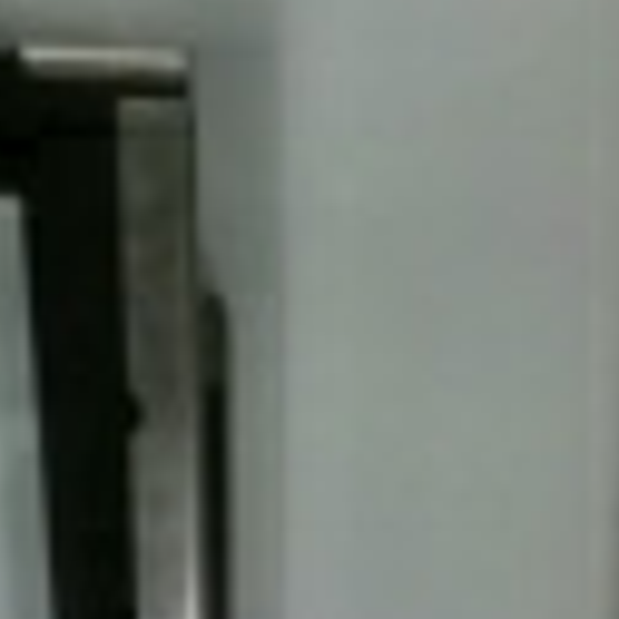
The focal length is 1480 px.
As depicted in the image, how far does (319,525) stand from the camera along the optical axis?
325mm

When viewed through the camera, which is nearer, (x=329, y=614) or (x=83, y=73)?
(x=83, y=73)

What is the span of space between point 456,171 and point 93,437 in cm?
9.1

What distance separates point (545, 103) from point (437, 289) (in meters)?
0.042

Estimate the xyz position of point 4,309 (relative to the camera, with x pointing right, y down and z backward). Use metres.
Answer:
(-0.061, 0.000, -0.300)

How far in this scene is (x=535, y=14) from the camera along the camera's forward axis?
0.289 m

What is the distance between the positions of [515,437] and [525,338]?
0.073 ft

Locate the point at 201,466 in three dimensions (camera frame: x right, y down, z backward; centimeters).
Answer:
(-2.0, 2.8, -26.6)

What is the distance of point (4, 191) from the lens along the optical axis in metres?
0.250

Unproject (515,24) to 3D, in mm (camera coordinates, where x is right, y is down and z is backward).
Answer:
(39, -53, -290)

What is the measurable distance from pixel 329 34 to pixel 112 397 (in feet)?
0.273

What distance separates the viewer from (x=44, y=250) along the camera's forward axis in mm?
252

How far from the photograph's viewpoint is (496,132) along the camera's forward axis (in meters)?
0.296

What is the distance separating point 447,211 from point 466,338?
0.028 meters

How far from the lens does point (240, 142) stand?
0.297 m

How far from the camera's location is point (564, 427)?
0.317m

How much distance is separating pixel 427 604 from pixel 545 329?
0.070 m

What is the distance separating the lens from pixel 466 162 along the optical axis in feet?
0.978

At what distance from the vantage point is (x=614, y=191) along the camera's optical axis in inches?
11.81
